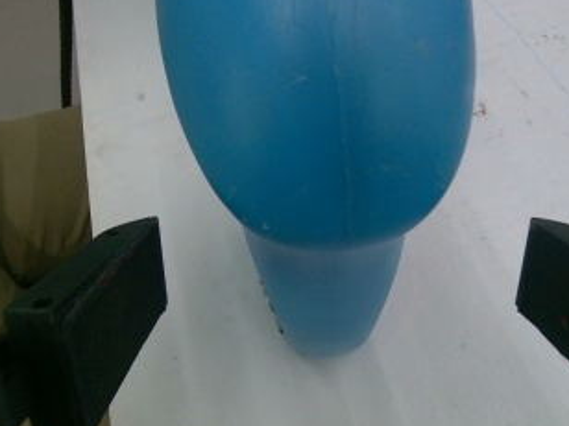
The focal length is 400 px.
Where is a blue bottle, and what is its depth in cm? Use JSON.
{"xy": [320, 78], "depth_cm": 5.3}
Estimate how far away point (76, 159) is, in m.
0.420
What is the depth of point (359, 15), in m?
0.051
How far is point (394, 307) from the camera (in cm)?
20.0
